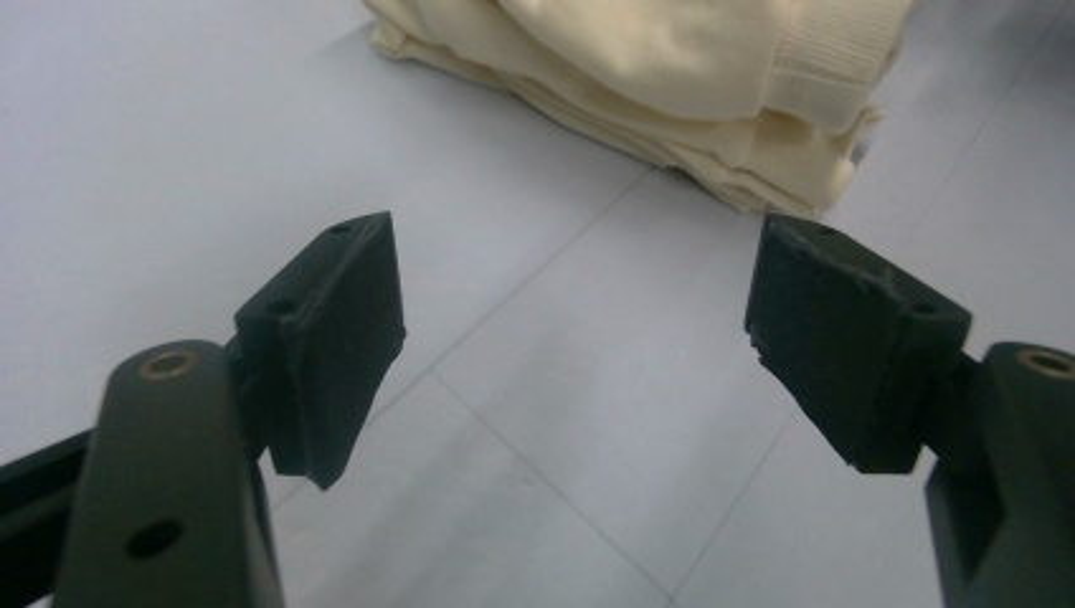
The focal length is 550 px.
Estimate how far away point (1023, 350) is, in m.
0.07
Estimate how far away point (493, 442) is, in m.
0.16
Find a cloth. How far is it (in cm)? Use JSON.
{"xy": [713, 84], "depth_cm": 17.5}
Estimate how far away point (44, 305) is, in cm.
16.0
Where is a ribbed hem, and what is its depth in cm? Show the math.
Location: (840, 39)
Opposite edges: (787, 33), (884, 72)
Size in the image = sqrt((884 - 787)**2 + (72 - 33)**2) = 105 px
Physical size ~ 3.1 cm
Depth = focal length * physical size / size in the image = 550 * 3.1 / 105 = 16.2 cm
